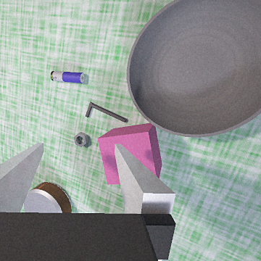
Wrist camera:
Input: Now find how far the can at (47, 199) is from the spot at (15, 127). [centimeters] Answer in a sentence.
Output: My estimate is 14.5 centimeters.
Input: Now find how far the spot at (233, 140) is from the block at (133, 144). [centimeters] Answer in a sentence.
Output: My estimate is 11.2 centimeters.
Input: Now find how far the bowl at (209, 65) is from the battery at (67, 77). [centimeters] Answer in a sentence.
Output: My estimate is 17.0 centimeters.
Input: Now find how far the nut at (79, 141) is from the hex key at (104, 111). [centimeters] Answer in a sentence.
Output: My estimate is 6.4 centimeters.
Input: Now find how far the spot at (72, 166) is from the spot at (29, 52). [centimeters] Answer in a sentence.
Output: My estimate is 19.7 centimeters.
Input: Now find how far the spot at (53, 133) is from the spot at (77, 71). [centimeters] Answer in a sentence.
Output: My estimate is 10.7 centimeters.
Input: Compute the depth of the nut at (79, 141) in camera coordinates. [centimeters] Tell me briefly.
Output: About 26.7 centimeters from the camera.
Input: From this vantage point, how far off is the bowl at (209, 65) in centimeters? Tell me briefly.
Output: Somewhere near 21.1 centimeters.
